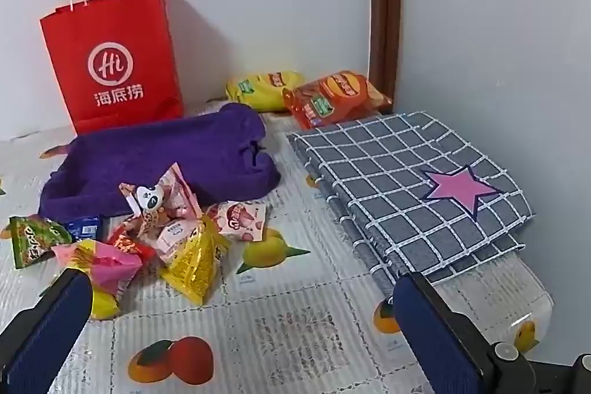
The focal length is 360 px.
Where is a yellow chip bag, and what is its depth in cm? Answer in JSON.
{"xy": [192, 268], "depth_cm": 35.6}
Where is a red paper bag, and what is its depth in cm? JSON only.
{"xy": [108, 46], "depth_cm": 57.2}
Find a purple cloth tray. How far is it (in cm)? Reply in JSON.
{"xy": [218, 154], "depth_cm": 58.7}
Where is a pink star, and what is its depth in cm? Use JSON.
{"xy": [463, 187], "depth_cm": 41.4}
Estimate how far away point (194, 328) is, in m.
0.329
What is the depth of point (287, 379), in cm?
27.6
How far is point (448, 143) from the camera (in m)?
0.508
